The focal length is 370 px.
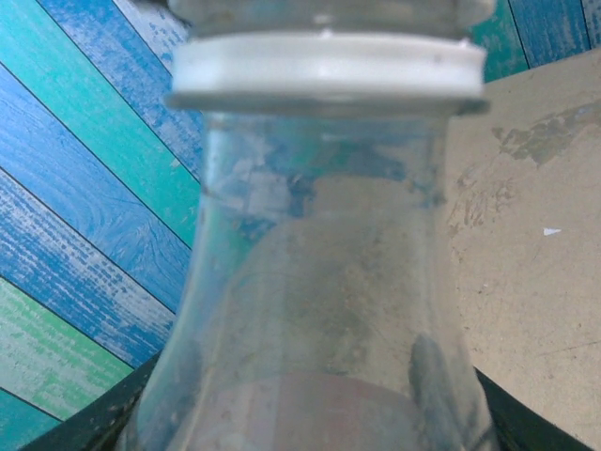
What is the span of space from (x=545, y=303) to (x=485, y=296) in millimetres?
46

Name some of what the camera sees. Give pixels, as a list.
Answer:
- white ring (323, 69)

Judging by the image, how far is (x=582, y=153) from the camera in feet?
1.212

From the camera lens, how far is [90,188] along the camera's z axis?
1.692ft

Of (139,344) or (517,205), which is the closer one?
(517,205)

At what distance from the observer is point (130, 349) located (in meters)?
0.533

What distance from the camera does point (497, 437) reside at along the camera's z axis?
0.059 meters

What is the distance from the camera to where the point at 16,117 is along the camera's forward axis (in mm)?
463

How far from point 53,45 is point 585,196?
0.660m

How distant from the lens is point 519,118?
0.472m

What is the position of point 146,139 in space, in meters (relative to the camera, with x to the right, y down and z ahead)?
(-0.245, -0.136, 0.577)

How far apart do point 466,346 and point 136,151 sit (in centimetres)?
51.8

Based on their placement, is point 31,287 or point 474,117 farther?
point 474,117

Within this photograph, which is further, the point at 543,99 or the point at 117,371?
the point at 117,371

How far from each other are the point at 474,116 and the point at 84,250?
1.930 ft

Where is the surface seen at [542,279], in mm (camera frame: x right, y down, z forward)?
(196, 44, 297)

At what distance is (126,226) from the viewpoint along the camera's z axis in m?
0.545

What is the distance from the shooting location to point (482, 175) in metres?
0.433
